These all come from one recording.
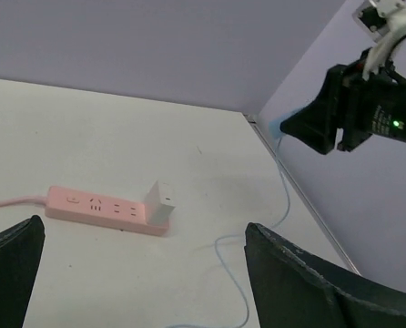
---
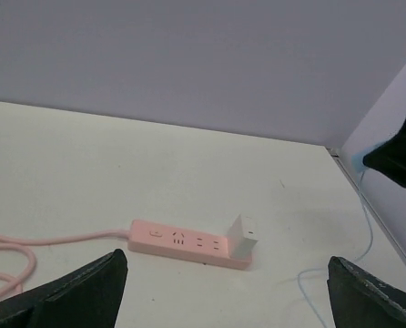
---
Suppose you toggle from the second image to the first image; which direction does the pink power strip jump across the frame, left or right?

left

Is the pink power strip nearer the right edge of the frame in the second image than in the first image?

yes

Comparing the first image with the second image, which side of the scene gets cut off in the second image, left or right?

right

